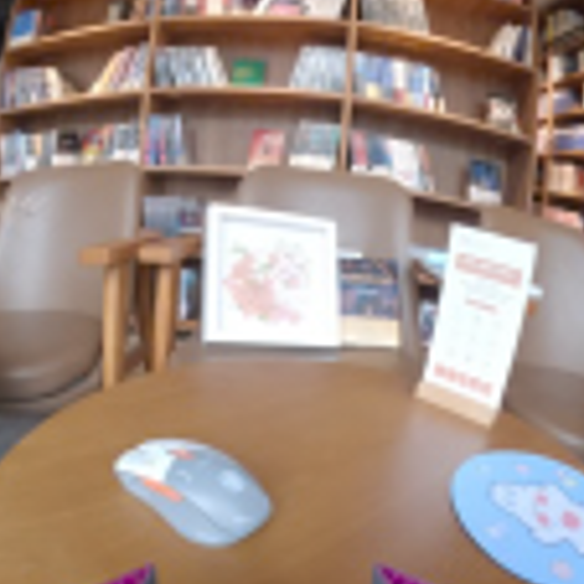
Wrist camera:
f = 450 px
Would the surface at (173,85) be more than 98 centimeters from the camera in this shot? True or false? True
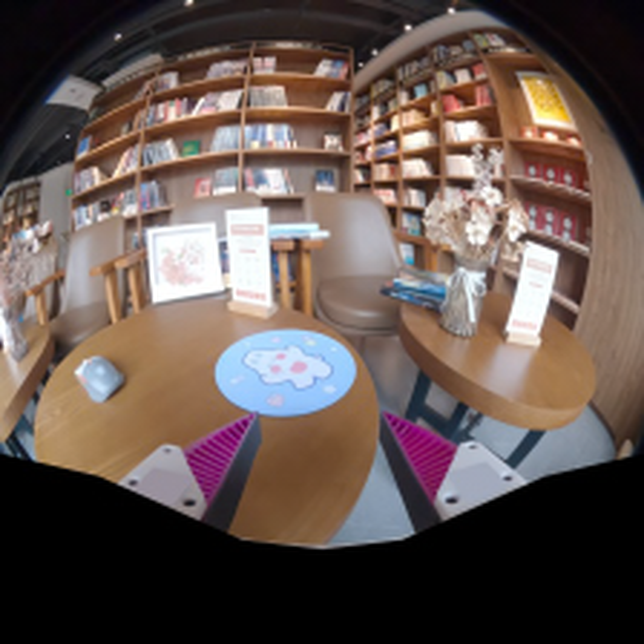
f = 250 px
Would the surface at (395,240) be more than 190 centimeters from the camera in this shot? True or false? False
